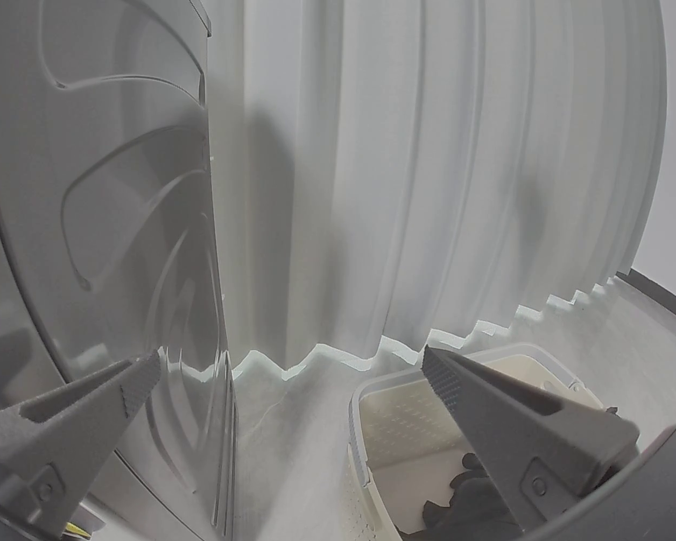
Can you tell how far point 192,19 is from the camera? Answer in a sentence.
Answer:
It's roughly 18.7 cm from the lens.
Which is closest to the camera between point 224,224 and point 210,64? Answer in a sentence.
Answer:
Point 210,64 is closer to the camera.
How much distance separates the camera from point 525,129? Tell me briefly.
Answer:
Estimated at 65.7 cm.
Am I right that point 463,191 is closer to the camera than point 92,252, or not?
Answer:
No
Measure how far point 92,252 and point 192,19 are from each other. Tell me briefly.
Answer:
approx 27.3 cm
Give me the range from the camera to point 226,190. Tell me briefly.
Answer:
Estimated at 53.5 cm.
